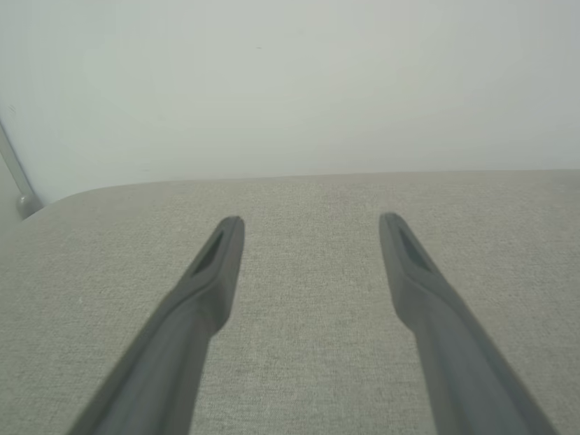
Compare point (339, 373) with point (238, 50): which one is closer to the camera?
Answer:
Point (339, 373)
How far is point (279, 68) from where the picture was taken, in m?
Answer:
0.619 m
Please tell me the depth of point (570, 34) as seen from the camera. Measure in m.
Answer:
0.521 m
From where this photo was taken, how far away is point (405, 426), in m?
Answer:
0.197 m
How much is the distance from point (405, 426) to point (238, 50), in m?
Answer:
0.615 m
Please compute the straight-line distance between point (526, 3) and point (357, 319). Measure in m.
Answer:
0.615 m
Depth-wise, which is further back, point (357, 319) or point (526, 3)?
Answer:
Point (526, 3)
